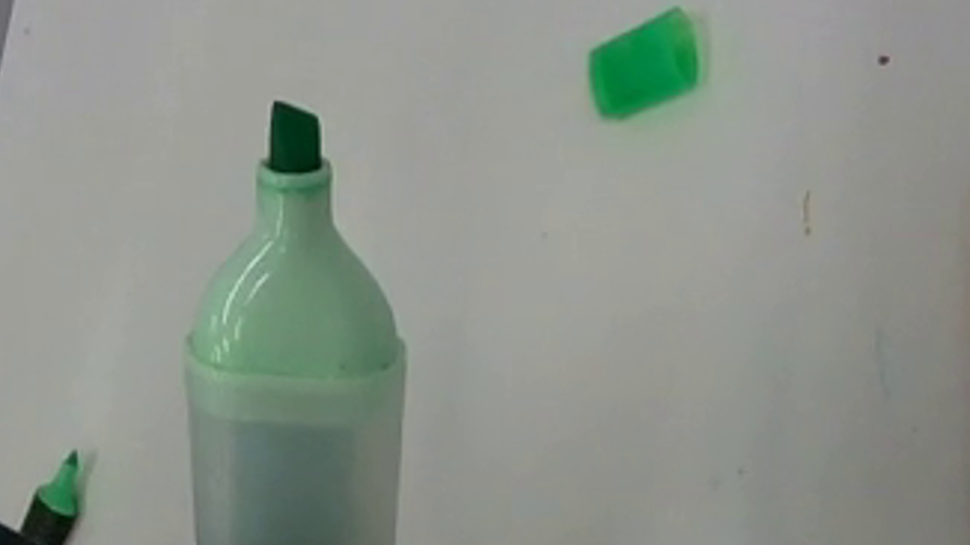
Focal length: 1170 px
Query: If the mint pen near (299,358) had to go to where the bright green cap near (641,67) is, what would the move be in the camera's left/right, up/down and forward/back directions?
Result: 0.102 metres to the right, 0.109 metres up, 0.239 metres forward.
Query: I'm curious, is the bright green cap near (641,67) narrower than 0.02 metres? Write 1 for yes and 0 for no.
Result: 0
